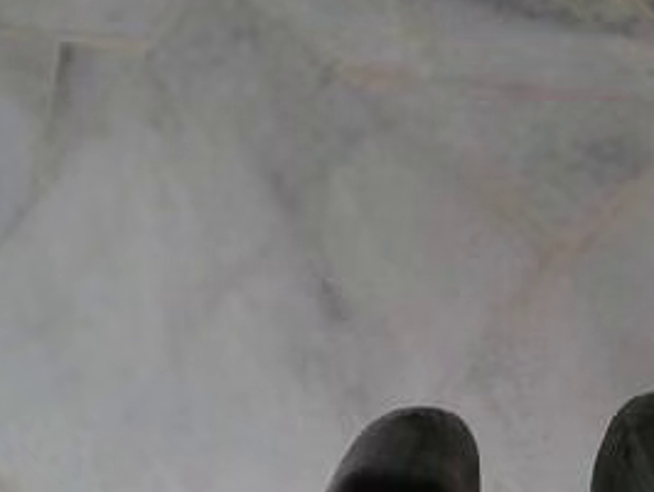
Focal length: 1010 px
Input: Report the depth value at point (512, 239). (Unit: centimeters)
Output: Around 65.4 cm
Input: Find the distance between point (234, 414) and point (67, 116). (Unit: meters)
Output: Around 0.247 m
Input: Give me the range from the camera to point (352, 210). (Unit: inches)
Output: Around 27.1 in
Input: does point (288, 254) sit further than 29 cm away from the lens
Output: Yes
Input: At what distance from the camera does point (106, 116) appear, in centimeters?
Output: Around 75.1 cm
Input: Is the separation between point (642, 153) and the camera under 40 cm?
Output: No
